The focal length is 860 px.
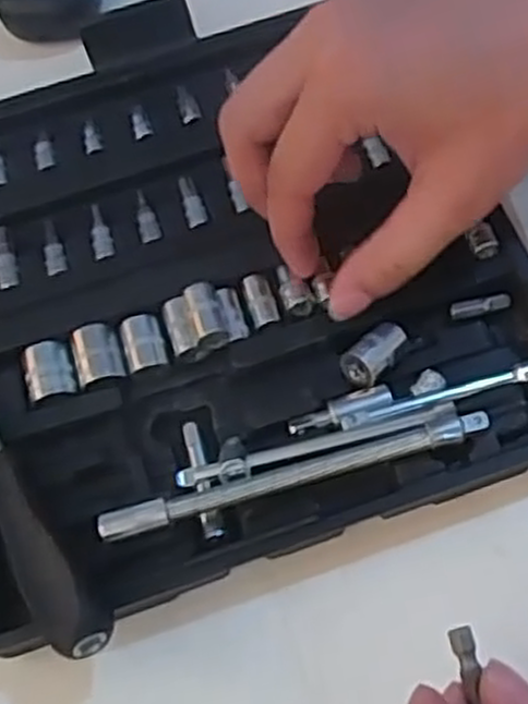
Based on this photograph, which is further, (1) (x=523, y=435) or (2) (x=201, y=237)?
(2) (x=201, y=237)

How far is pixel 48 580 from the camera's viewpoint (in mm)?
271

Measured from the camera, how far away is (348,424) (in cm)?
29.7

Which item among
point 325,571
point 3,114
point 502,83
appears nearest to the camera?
point 502,83

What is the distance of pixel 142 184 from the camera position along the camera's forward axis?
380 millimetres

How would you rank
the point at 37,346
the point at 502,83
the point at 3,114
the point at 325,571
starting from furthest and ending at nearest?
the point at 3,114 → the point at 37,346 → the point at 325,571 → the point at 502,83

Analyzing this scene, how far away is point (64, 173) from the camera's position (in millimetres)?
385

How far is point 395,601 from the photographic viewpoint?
0.288m

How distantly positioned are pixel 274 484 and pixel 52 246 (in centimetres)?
14.7

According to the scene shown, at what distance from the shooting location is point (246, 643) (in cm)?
29.2

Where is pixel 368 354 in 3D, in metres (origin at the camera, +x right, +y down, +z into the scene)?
(0.038, 0.001, 0.310)

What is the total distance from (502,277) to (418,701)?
0.550 ft

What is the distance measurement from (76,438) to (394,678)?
0.140m

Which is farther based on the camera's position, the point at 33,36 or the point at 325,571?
the point at 33,36

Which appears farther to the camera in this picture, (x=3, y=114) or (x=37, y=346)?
(x=3, y=114)

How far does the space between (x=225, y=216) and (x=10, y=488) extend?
0.448 ft

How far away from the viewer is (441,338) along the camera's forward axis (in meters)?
0.324

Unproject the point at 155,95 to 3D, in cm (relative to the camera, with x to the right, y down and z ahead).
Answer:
(-4.9, -11.9, 41.3)

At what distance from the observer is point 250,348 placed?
0.322 meters

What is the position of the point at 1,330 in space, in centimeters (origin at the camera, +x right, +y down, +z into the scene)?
(-9.8, -0.8, 34.0)

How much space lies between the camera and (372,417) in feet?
0.972

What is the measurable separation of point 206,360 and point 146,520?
69mm

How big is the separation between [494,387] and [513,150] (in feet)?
0.268
